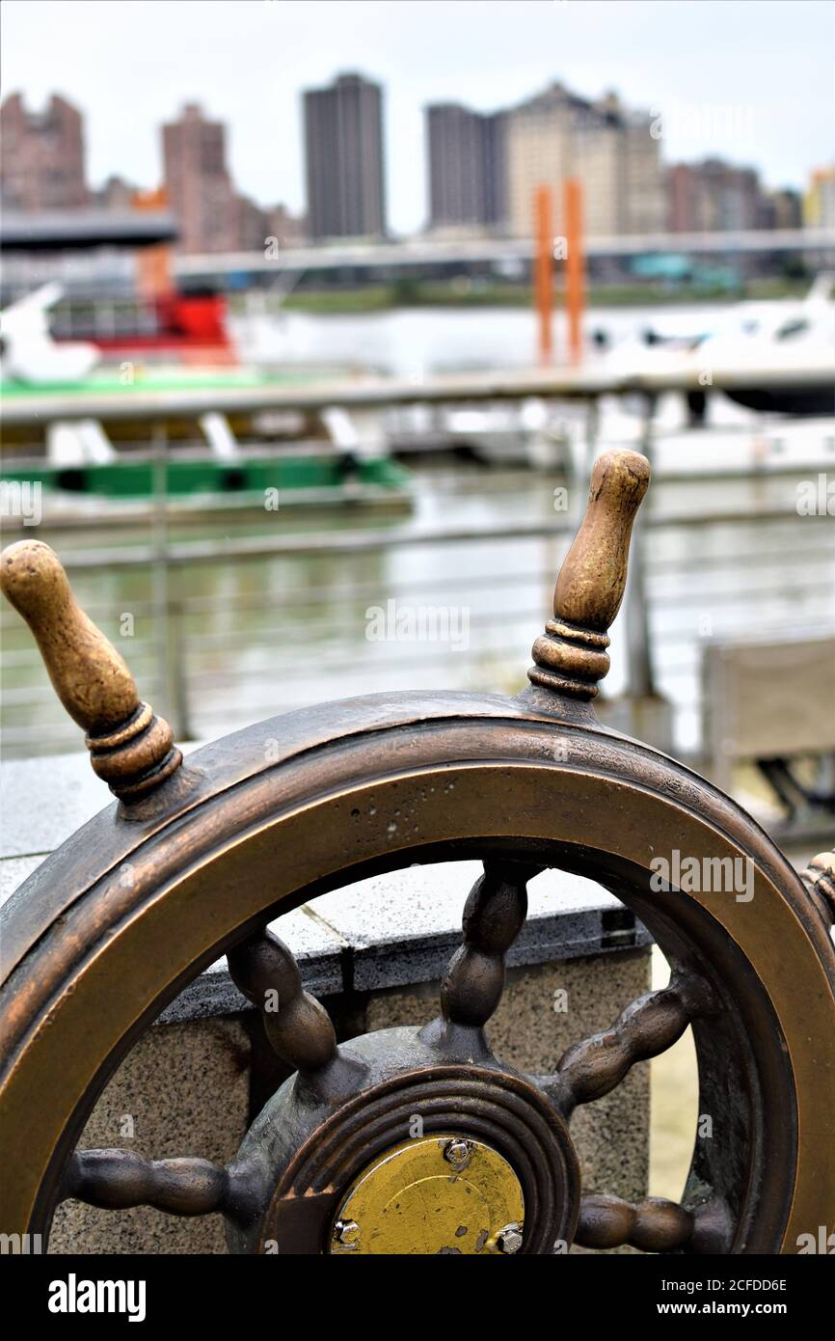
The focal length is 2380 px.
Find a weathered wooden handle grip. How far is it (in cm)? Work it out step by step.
Pixel: (593, 580)
Endpoints: (560, 692), (628, 453)
Apparent size = √((628 − 560)² + (692 − 453)²) = 248 px
Actual size ≈ 15.9 cm
Depth = focal length × actual size ÷ apparent size = 2380 × 15.9 ÷ 248 = 152.6 cm
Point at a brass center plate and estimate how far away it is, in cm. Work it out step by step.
Pixel: (432, 1202)
Endpoints: (336, 1216), (521, 1190)
Apparent size = √((521 − 336)² + (1216 − 1190)²) = 187 px
Actual size ≈ 12.2 cm
Depth = focal length × actual size ÷ apparent size = 2380 × 12.2 ÷ 187 = 155.3 cm
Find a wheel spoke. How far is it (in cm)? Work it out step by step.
Pixel: (484, 945)
Endpoints: (453, 1027), (514, 862)
Apparent size = √((514 − 453)² + (1027 − 862)²) = 176 px
Actual size ≈ 11.6 cm
Depth = focal length × actual size ÷ apparent size = 2380 × 11.6 ÷ 176 = 156.9 cm
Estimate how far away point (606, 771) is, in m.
1.525
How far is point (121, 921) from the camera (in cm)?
144.9
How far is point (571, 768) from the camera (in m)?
1.515
